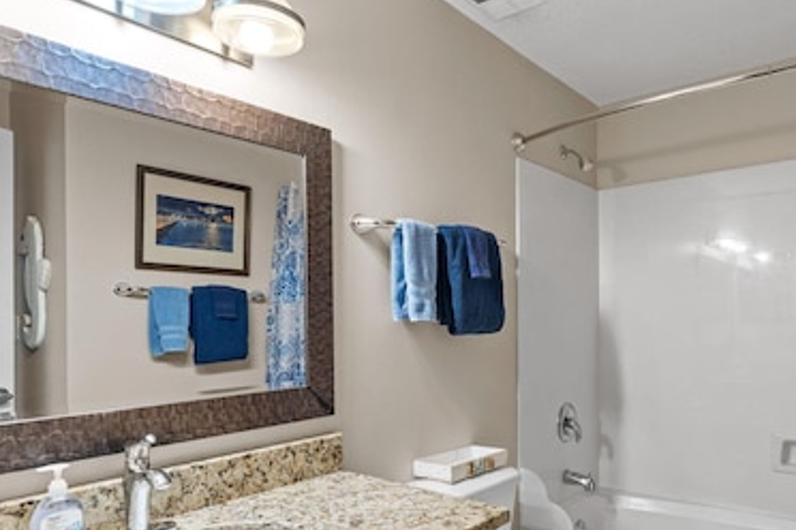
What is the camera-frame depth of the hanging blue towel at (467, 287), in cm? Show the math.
Edge pixels: (471, 226), (471, 335)
Actual size across the line of sight: about 35.1 cm
Size in the image = 335 - 226 = 109 px
Focal length: about 580 px
Distance = focal length * actual size / size in the image = 580 * 35.1 / 109 = 186.8 cm
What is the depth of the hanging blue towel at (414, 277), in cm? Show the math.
Edge pixels: (414, 219), (413, 322)
Actual size across the line of sight: about 31.1 cm
Size in the image = sqrt((414 - 413)^2 + (322 - 219)^2) = 103 px
Distance = focal length * actual size / size in the image = 580 * 31.1 / 103 = 175.1 cm
